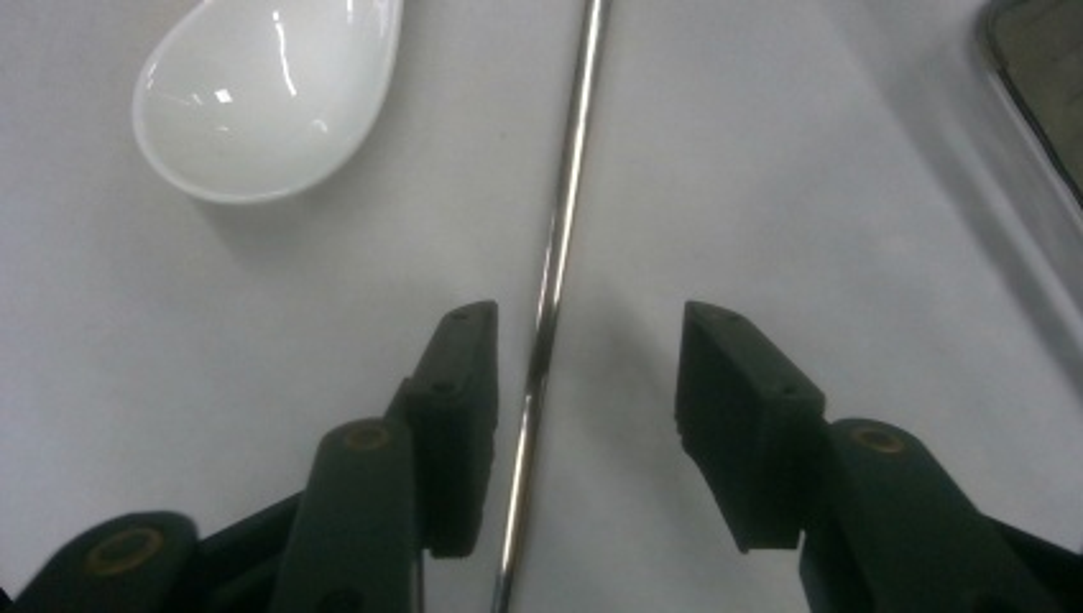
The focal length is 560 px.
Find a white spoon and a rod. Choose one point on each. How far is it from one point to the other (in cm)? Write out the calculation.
White spoon: pixel (264, 77), depth: about 10.9 cm
Rod: pixel (573, 134), depth: about 12.6 cm
Offset in the image plane: about 6.2 cm
Depth offset = 12.6 - 10.9 = 1.7 cm
Total distance = sqrt(offset in the image plane^2 + depth offset^2) = sqrt(6.2^2 + 1.7^2) = 6.4 cm
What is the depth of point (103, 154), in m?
0.123
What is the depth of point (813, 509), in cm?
6.5
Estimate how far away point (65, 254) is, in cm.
12.4
